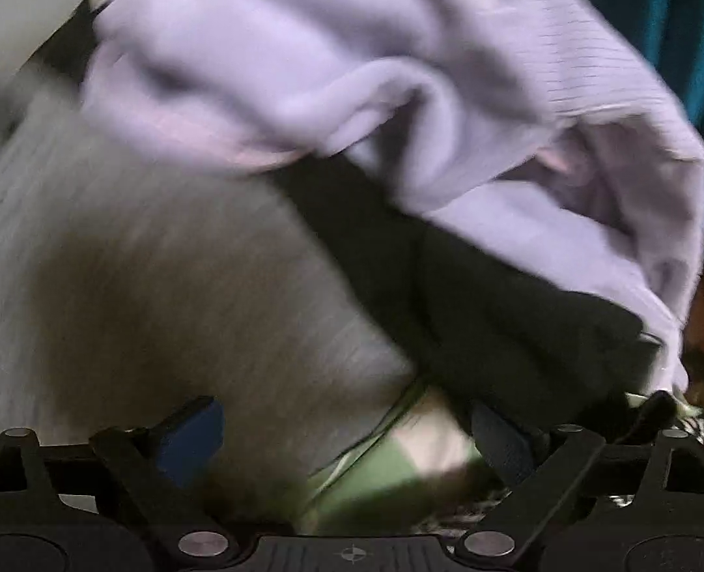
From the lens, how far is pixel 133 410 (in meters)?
0.189

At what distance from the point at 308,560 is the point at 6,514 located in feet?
0.143

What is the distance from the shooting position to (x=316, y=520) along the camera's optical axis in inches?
6.80

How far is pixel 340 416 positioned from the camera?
0.612 ft

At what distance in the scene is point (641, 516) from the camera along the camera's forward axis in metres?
0.055

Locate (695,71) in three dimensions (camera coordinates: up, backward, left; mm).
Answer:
(144, -246, -231)

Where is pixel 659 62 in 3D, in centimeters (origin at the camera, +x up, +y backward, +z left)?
(15.5, -26.6, -21.4)

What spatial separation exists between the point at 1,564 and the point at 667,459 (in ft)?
0.338

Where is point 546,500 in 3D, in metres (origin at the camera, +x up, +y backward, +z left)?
(-0.032, -0.064, -0.029)

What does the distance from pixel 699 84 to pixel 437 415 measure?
289 mm

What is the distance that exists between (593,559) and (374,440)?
14.1 centimetres

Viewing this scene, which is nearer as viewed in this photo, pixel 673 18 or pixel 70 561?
pixel 70 561

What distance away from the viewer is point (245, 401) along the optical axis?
0.616 feet

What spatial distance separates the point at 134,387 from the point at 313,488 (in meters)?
0.086

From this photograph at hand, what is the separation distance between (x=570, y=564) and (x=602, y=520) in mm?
11

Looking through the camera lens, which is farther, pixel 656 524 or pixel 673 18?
pixel 673 18

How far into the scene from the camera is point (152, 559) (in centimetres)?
4.9

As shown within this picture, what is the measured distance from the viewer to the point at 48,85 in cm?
28.2

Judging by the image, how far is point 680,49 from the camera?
0.805 ft

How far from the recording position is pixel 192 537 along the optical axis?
0.179 feet
